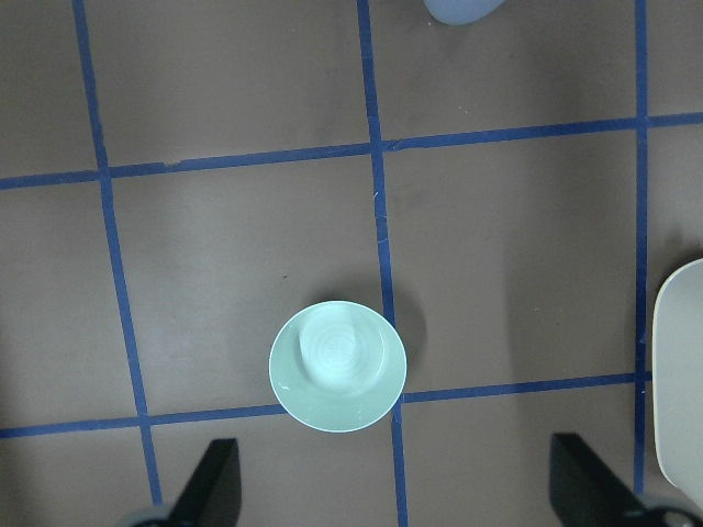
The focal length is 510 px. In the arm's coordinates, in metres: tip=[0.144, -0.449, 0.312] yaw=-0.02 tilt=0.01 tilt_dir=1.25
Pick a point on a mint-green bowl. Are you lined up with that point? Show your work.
Mint-green bowl: pixel (337, 367)
Spot straight below the gripper: (366, 291)
Gap right in the picture ≈ -0.029 m
Gap up in the picture ≈ -0.072 m
Picture right, in the arm's axes = (cos(yaw), sin(yaw)) = (cos(-0.02), sin(-0.02)) = (1.000, -0.020)
Picture up, in the arm's axes = (-sin(yaw), cos(yaw)) = (0.020, 1.000)
Move = gap right * picture right + gap up * picture up = -0.029 * (1.000, -0.020) + (-0.072) * (0.020, 1.000) = (-0.030, -0.071) m
Target = tip + move = (0.144, -0.449) + (-0.030, -0.071) = (0.114, -0.520) m
Distance to move = sqrt((-0.030)^2 + (-0.071)^2) = 0.077 m
Lined up (within 0.02 m)? 0.077 >= 0.02, so no
